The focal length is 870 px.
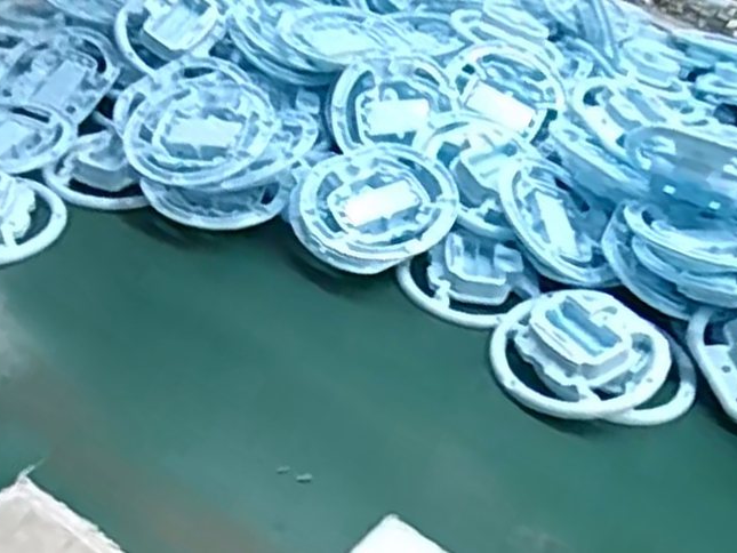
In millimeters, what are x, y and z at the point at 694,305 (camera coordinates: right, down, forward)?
(213, 19, 573)

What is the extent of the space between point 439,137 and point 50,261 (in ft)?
0.956

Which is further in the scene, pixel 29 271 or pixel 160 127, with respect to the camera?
pixel 160 127

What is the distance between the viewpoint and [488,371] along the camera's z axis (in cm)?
54.9

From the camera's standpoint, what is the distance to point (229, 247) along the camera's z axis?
60.4 centimetres

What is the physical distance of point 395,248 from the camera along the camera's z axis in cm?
58.5

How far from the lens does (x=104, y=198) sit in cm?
64.2

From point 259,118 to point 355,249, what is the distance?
130 millimetres

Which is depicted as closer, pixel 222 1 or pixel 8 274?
pixel 8 274

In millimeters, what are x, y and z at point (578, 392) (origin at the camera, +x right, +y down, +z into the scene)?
(123, 68, 513)

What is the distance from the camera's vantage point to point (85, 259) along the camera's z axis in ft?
1.930

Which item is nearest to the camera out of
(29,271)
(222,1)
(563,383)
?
(563,383)

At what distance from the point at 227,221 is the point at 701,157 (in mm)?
319

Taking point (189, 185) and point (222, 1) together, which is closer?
point (189, 185)

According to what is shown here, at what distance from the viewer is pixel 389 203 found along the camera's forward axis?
0.616 meters

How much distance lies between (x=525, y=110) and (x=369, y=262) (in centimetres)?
21.7

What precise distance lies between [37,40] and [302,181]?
301mm

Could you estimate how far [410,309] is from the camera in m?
0.589

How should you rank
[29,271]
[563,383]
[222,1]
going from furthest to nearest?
[222,1] > [29,271] > [563,383]

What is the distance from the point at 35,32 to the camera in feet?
2.480

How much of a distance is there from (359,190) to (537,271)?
0.455 feet

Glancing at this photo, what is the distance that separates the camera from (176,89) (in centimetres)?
67.8

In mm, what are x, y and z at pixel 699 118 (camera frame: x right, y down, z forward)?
(321, -153, 846)
